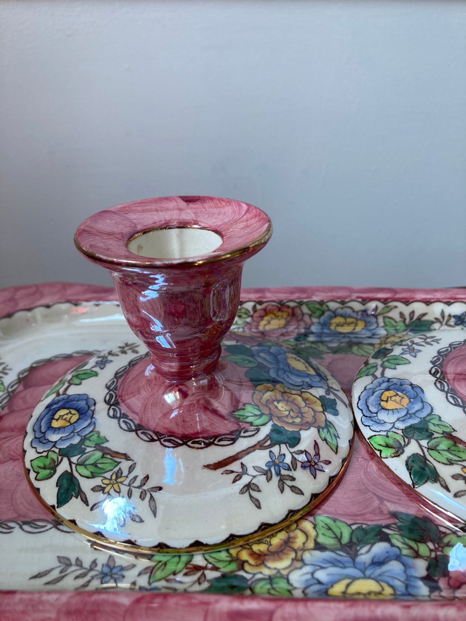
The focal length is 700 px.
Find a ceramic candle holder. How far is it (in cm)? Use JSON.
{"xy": [186, 395], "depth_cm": 24.0}
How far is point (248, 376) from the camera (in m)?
0.25
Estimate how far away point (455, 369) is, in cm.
24.7
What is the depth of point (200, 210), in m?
0.25
